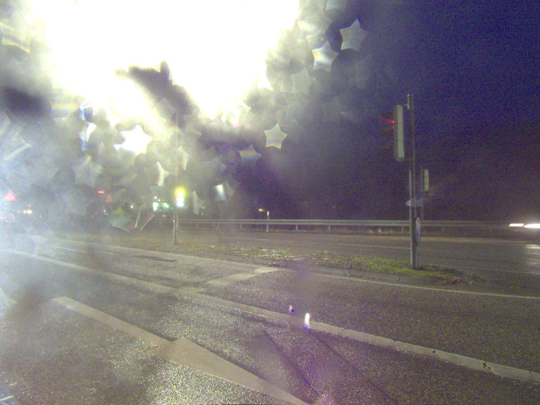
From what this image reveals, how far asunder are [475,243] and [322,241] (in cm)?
559

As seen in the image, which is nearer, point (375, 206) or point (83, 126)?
point (83, 126)

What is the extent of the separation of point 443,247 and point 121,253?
10.9 m

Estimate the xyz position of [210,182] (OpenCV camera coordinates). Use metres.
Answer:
(-8.09, -2.69, 45.48)

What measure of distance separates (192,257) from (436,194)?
2080 cm

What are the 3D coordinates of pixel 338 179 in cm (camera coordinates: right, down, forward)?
(1538, -500, 7761)

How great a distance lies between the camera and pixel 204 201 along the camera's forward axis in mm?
78597

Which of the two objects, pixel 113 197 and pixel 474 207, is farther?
pixel 113 197

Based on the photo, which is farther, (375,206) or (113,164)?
(113,164)

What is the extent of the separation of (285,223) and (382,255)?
1148cm

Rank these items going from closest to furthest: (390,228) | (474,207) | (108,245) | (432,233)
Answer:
1. (108,245)
2. (432,233)
3. (390,228)
4. (474,207)

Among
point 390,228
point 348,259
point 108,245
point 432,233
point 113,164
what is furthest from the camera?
point 113,164

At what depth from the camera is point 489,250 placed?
35.1 ft

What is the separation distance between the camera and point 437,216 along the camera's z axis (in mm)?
21399

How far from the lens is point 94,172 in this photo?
100ft

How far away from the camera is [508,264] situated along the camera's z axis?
8.44 metres

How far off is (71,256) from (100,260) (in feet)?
5.62

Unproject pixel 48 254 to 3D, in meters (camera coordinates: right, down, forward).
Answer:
(-7.07, 1.64, 10.30)

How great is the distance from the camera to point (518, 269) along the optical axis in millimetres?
7572

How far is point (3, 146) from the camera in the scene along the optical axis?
24.0 meters

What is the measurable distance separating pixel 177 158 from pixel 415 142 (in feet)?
26.5

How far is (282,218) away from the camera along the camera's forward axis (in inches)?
1002

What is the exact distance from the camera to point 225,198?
79.2 meters
